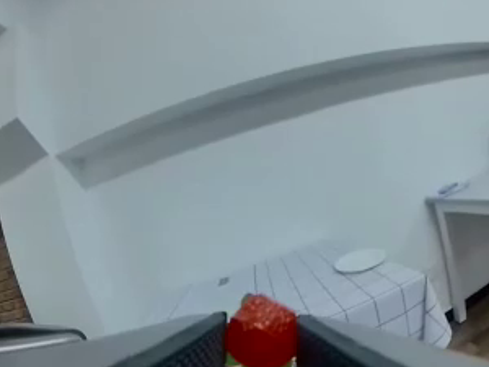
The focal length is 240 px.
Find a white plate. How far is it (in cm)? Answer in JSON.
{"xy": [361, 260], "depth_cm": 68.9}
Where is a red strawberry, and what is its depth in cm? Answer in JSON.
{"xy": [263, 330], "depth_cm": 9.7}
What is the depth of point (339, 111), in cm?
108.9
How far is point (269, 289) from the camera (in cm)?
72.4
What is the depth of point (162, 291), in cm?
102.5
